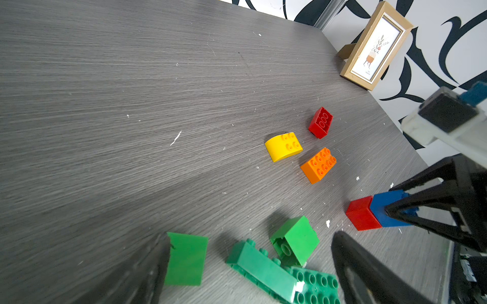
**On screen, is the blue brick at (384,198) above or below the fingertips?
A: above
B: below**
A

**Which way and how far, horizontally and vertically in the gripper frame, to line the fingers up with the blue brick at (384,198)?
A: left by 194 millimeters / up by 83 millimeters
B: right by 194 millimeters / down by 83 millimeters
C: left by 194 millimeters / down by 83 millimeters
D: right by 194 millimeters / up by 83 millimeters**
B

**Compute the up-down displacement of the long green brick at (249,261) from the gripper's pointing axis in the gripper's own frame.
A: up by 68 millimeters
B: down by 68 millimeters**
B

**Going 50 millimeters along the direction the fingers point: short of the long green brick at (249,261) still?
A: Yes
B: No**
B

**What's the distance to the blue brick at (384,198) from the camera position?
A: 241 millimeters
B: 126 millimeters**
A

